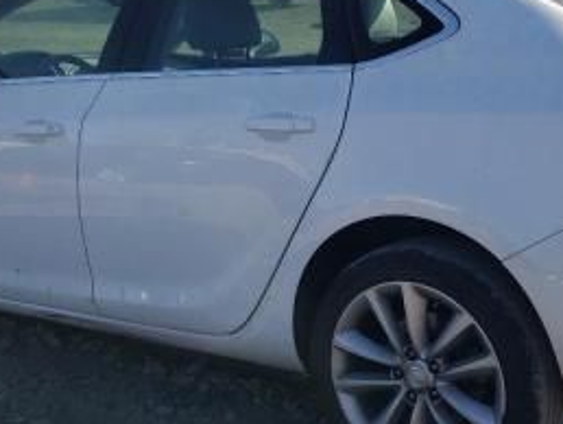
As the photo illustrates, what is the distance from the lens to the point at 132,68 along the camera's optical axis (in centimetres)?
365

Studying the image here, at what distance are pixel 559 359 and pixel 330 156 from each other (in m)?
0.85

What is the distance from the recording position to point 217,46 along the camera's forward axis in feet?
11.6

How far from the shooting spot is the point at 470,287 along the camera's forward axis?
9.53 ft

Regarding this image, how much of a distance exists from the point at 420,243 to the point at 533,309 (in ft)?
1.18

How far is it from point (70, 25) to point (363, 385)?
5.66 feet

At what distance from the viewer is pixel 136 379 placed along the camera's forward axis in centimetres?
404

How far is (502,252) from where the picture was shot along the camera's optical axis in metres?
2.84

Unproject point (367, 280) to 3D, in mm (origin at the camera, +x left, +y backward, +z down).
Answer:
(-246, -3090, 194)

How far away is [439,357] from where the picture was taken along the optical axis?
305 cm

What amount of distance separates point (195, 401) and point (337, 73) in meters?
1.35

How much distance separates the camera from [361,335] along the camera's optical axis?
3187mm

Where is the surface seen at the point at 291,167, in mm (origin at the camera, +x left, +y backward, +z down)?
(-30, -3197, -132)

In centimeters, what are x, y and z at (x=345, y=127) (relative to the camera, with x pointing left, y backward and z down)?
(-18, -310, -24)

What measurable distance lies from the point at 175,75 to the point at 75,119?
0.42 meters

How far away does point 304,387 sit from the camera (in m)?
3.92

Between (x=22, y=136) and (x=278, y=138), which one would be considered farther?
(x=22, y=136)

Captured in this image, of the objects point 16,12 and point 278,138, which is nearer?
point 278,138

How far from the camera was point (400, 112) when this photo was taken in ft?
9.89

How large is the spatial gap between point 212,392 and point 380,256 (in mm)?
1131
